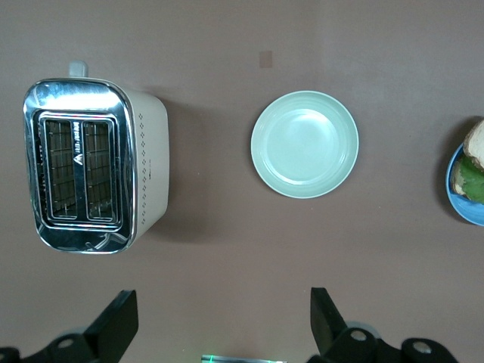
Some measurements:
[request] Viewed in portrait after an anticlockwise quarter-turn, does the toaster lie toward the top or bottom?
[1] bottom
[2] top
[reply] 1
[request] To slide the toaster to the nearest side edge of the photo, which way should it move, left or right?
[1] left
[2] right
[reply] 1
